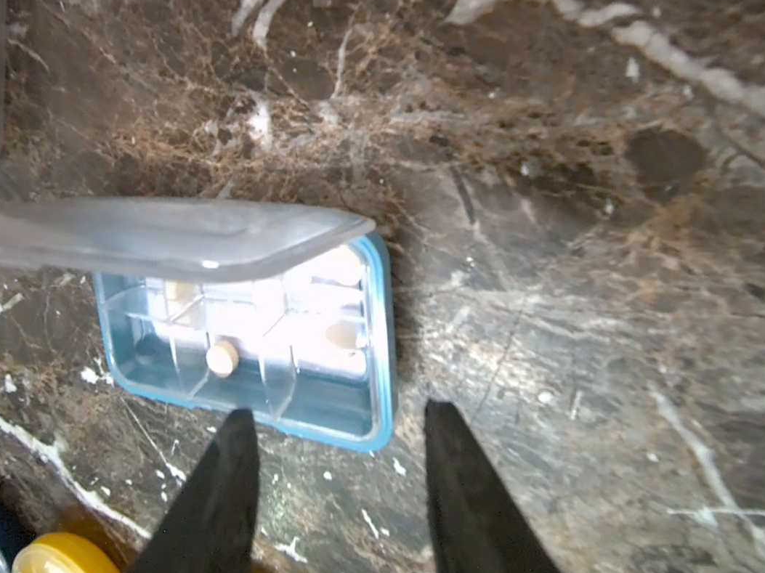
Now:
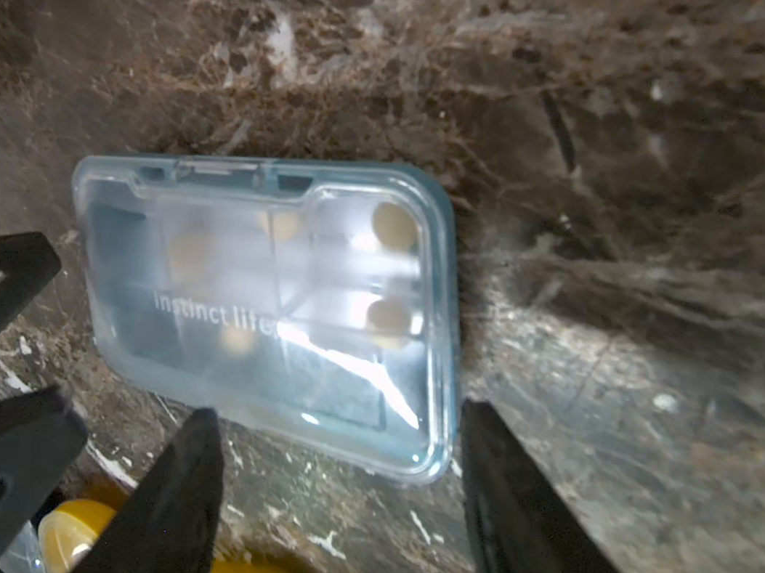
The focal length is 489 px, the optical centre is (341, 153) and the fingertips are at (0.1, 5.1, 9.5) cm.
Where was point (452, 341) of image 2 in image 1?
[390, 358]
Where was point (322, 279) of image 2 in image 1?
[289, 308]
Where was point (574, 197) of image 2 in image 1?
[475, 243]
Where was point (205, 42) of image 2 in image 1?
[198, 119]
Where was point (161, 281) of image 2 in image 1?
[160, 312]
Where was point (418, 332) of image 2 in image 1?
[363, 350]
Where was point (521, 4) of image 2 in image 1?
[434, 105]
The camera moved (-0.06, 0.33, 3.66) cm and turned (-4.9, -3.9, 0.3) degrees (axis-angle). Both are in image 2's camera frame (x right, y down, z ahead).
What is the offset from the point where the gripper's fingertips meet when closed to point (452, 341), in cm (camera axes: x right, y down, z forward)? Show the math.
Match in image 1: (390, 358)
Lens distortion: small, but non-square pixels can throw off triangulation
Estimated depth ≈ 11.3 cm
Right of the camera ≈ 2.6 cm
Down from the camera ≈ 4.1 cm
Offset = (right, down, depth) - fingertips = (2.6, 4.1, 11.3) - (0.1, 5.1, 9.5) = (2.5, -1.0, 1.8) cm
Between the fingers? no
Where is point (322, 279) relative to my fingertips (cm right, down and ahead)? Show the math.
Match in image 1: (289, 308)
Lens distortion: small, but non-square pixels can throw off triangulation
Estimated depth ≈ 12.6 cm
Right of the camera ≈ -0.5 cm
Down from the camera ≈ 3.0 cm
Offset = (right, down, depth) - fingertips = (-0.5, 3.0, 12.6) - (0.1, 5.1, 9.5) = (-0.6, -2.1, 3.1) cm
Between the fingers? no
